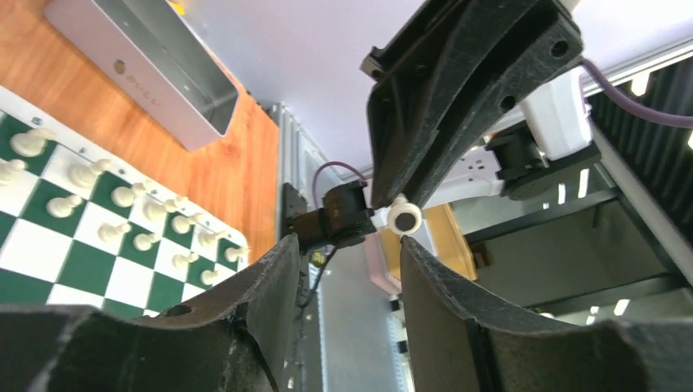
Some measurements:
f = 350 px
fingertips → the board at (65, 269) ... 9.6 in
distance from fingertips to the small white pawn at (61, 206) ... 10.0 in
